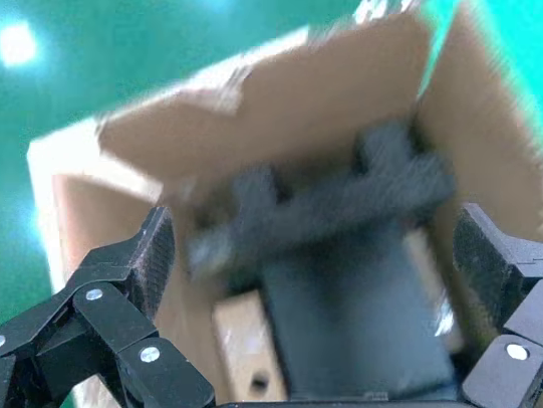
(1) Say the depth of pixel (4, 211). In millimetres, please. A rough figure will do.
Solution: about 522 mm
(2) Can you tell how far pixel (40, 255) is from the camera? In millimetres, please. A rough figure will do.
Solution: about 509 mm
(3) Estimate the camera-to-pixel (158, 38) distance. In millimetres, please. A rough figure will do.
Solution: about 537 mm
